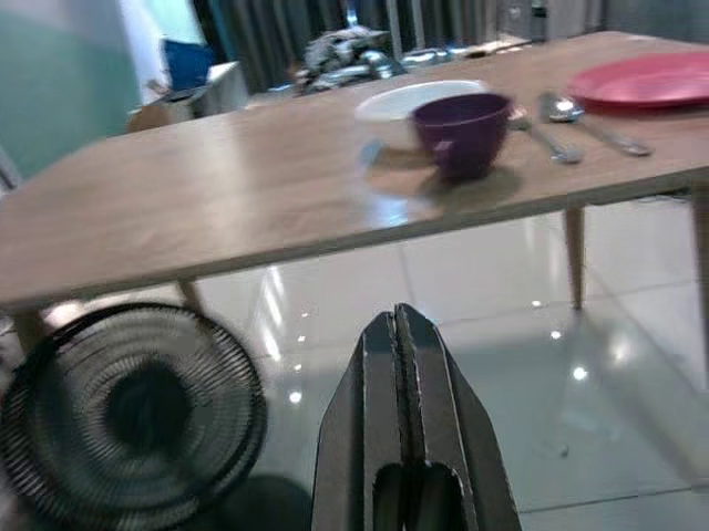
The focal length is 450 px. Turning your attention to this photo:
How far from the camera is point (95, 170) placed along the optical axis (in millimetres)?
752

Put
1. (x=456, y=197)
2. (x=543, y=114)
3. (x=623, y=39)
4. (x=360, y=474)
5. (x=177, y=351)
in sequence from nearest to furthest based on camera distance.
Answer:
1. (x=360, y=474)
2. (x=456, y=197)
3. (x=543, y=114)
4. (x=177, y=351)
5. (x=623, y=39)

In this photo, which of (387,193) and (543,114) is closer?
(387,193)

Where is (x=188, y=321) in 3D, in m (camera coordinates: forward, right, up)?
(0.617, -0.236, -0.080)

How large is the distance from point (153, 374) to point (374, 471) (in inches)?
24.27

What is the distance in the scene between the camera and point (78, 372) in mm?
562

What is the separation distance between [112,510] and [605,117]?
744mm

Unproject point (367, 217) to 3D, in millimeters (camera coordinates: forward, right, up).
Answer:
(403, 6, 41)

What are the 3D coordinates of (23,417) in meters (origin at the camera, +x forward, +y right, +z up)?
(0.525, -0.396, -0.182)

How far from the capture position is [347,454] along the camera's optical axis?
0.070m

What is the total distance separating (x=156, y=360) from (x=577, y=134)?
1.915ft

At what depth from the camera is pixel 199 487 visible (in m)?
0.607

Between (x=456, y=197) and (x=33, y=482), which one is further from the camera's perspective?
(x=33, y=482)

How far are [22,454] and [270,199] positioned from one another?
0.419 m

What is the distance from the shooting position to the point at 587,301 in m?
1.244

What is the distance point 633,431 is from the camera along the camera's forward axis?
89.9cm

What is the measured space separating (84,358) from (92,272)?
204mm

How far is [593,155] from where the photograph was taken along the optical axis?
1.351ft

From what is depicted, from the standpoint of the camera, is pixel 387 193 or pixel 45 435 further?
pixel 45 435

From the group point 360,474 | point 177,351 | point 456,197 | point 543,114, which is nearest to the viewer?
point 360,474

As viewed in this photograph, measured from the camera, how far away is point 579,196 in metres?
0.367

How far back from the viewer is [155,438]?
58.8cm

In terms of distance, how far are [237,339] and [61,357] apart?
213 millimetres
